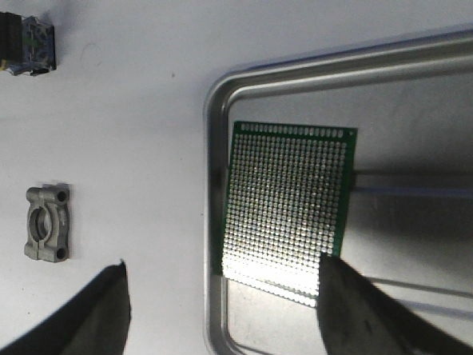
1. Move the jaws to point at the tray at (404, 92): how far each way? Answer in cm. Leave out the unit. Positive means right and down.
[6.9, -5.0]
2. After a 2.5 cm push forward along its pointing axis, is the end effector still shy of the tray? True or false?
true
